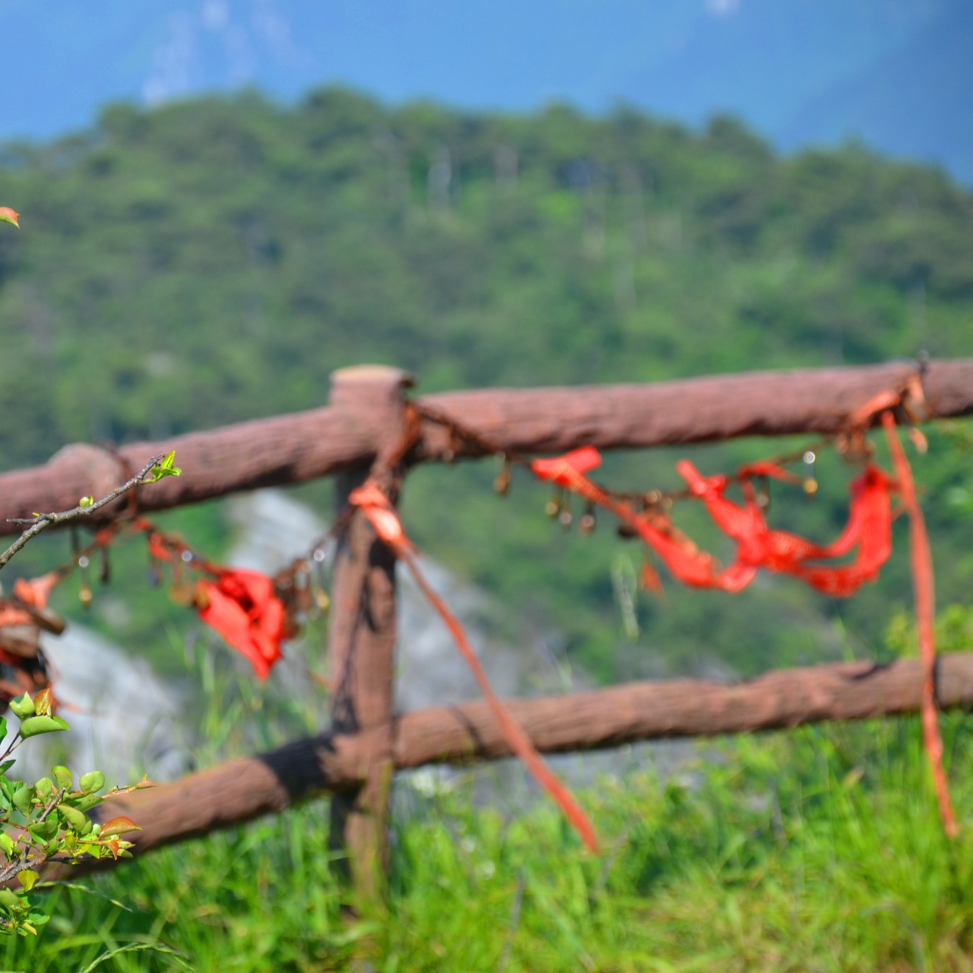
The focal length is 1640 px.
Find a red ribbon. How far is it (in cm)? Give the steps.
Position in the image: (498, 710)
Edges: (366, 483), (595, 852)
Apparent size = √((595 − 366)² + (852 − 483)²) = 434 px
Actual size ≈ 80.8 cm
Depth = focal length × actual size ÷ apparent size = 1640 × 80.8 ÷ 434 = 305.3 cm
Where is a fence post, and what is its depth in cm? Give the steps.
Position in the image: (363, 633)
Edges: (363, 903), (367, 365)
Apparent size = √((367 − 363)² + (903 − 365)²) = 538 px
Actual size ≈ 101.5 cm
Depth = focal length × actual size ÷ apparent size = 1640 × 101.5 ÷ 538 = 309.4 cm
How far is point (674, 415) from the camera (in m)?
3.198
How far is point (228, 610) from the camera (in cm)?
303.2
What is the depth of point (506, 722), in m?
3.110
